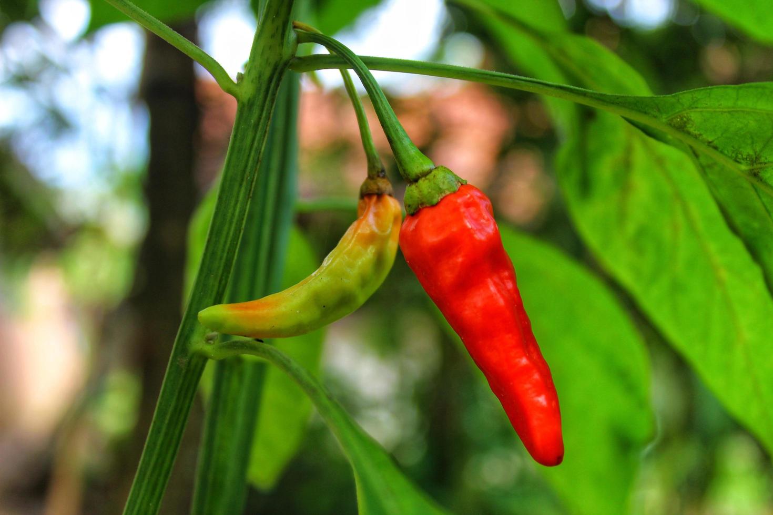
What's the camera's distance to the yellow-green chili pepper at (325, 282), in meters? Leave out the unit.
0.117
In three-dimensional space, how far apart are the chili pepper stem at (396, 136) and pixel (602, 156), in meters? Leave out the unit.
0.057
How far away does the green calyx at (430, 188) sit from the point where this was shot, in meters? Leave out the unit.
0.120
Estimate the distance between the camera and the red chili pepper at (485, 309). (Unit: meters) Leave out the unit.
0.119
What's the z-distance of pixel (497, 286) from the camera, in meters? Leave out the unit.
0.120
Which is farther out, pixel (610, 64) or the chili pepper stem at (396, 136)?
pixel (610, 64)
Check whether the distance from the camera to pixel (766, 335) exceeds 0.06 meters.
yes
